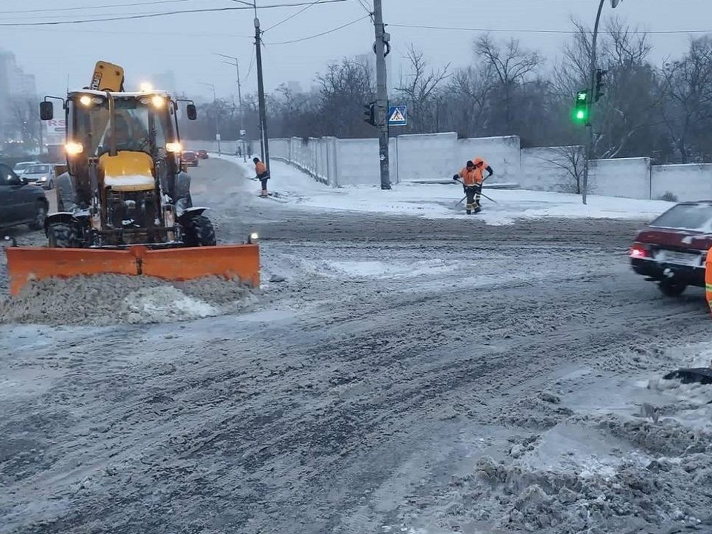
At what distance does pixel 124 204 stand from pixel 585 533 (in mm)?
8479

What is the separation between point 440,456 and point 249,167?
163 ft

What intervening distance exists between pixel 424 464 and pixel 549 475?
2.90 ft

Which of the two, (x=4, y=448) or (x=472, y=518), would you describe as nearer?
(x=472, y=518)

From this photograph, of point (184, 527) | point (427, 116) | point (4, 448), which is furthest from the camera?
point (427, 116)

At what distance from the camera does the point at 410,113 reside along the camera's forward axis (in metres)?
56.1

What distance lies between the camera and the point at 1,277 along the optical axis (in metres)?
11.9

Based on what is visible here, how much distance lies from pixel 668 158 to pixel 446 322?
141 ft

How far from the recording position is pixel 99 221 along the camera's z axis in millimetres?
10814

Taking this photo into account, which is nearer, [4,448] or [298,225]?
[4,448]

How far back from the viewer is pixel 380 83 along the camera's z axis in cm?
2723

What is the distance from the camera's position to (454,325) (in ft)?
30.4

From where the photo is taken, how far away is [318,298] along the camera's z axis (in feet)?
35.8

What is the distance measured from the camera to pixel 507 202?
2594 centimetres

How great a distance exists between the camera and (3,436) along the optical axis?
229 inches

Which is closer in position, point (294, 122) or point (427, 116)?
point (427, 116)

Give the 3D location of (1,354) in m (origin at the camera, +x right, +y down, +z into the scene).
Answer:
(-3.76, 0.93, 8.04)

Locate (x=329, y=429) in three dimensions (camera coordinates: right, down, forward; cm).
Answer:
(-21, 128, 593)

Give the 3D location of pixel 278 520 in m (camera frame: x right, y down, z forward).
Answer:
(-0.46, 1.52, 4.50)

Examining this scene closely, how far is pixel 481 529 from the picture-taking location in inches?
170

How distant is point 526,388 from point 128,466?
3550 millimetres

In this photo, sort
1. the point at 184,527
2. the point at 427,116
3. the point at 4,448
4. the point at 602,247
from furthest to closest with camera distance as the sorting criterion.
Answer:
the point at 427,116, the point at 602,247, the point at 4,448, the point at 184,527

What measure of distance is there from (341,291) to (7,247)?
4725 millimetres
